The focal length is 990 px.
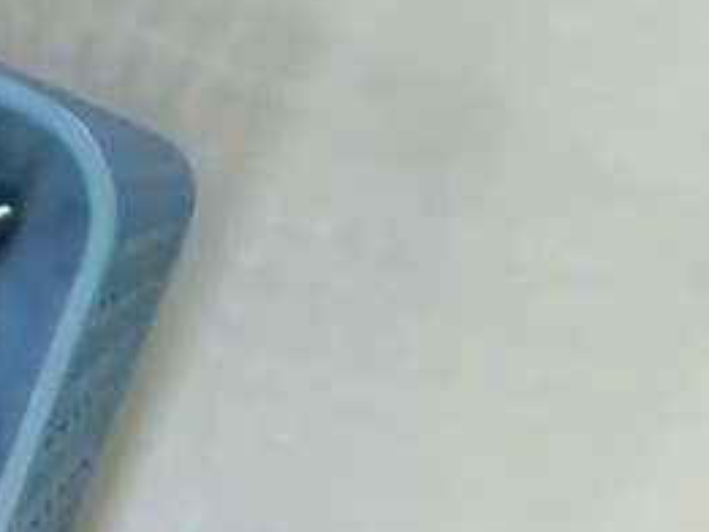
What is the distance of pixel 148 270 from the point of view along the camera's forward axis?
0.792ft

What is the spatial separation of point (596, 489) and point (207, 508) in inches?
4.92

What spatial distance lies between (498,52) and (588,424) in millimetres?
117

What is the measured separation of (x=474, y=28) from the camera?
11.37 inches

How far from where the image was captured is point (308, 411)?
0.997ft

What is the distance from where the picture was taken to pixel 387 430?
0.996 ft

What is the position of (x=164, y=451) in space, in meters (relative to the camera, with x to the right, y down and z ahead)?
(-0.060, 0.060, 0.307)

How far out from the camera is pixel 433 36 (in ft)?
0.951

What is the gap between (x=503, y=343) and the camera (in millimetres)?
299

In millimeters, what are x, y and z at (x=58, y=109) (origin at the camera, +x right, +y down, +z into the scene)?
(-53, -28, 170)

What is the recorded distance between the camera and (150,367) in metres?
0.304

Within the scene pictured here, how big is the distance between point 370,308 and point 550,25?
0.102m

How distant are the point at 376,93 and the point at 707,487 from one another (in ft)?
0.538

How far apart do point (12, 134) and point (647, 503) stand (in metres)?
0.234

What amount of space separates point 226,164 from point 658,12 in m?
0.141

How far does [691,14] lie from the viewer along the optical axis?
0.938 ft

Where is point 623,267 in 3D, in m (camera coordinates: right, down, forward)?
(0.083, 0.000, 0.295)

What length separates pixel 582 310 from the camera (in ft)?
0.974
